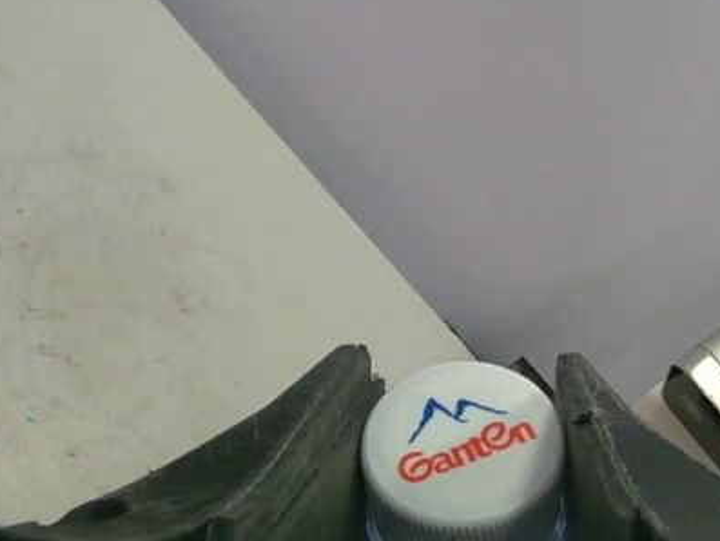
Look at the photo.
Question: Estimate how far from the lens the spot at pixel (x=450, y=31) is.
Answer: 78.0 centimetres.

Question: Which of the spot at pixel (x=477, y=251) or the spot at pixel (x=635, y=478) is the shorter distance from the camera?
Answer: The spot at pixel (x=635, y=478).

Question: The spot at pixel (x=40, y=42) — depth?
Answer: 70.9 centimetres.

